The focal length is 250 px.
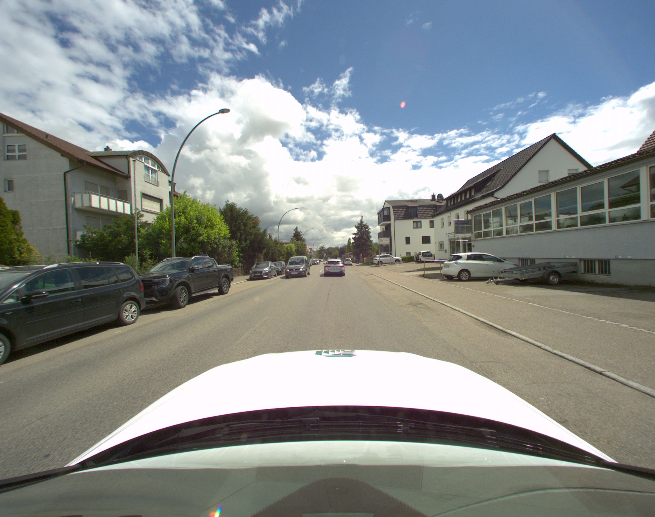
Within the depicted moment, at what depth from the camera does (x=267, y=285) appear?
49.5 ft

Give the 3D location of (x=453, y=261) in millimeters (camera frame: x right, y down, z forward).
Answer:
(6724, 224, 13575)

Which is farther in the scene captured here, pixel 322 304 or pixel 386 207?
pixel 386 207

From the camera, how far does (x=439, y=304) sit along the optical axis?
775 cm

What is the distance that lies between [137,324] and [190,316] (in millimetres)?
1195

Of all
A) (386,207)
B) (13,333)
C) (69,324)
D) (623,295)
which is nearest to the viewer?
(13,333)

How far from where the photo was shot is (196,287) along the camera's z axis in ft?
30.9

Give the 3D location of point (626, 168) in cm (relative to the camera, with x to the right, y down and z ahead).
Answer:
(1078, -320, 897)

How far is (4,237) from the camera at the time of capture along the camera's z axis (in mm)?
12871

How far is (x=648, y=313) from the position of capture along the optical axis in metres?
5.14

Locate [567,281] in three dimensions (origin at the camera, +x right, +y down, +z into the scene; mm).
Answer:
(10835, 1092, 11300)

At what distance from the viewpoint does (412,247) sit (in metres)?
44.1

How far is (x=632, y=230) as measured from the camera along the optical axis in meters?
8.88

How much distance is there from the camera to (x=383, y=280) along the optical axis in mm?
16372

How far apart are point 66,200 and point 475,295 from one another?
88.9 ft

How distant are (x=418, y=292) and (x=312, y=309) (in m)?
5.01

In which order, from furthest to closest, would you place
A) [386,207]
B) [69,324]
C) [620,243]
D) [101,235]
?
[386,207] > [101,235] > [620,243] > [69,324]

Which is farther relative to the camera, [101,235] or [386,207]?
[386,207]

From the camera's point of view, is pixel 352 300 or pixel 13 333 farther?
pixel 352 300

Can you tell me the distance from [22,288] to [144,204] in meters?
24.2

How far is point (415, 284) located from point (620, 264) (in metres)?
7.57

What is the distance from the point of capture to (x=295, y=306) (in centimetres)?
794

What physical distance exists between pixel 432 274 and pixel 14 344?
740 inches
